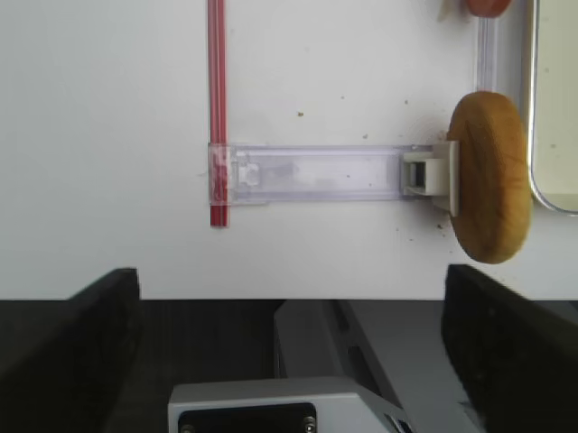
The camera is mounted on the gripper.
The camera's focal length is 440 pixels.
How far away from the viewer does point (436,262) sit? Its depth is about 288 millimetres.
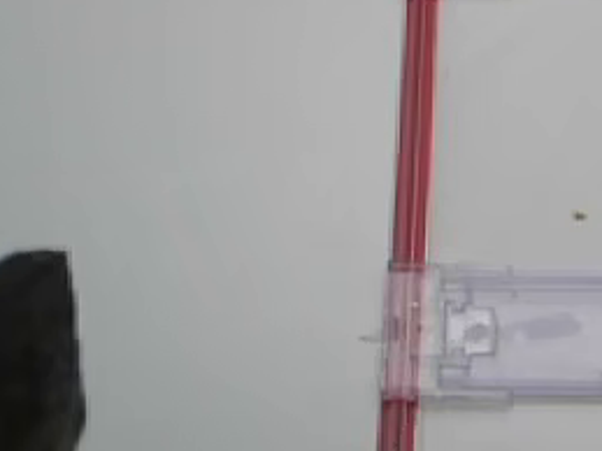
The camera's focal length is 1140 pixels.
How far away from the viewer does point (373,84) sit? Its depth is about 366 millimetres.
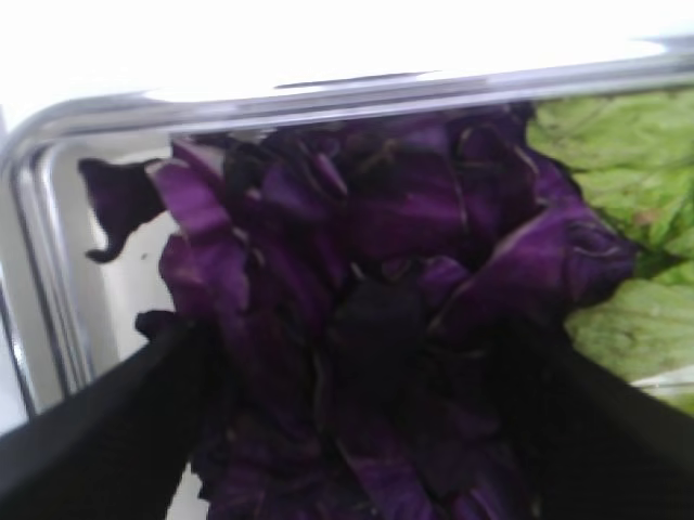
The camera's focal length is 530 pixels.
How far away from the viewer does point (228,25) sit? Its depth is about 129 millimetres.
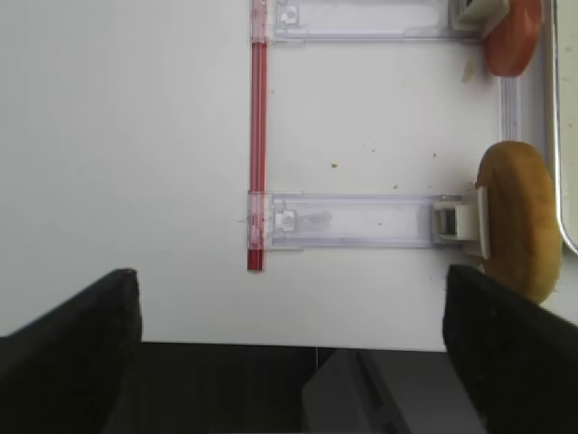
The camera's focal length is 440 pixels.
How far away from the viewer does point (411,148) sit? Its depth is about 294 millimetres.
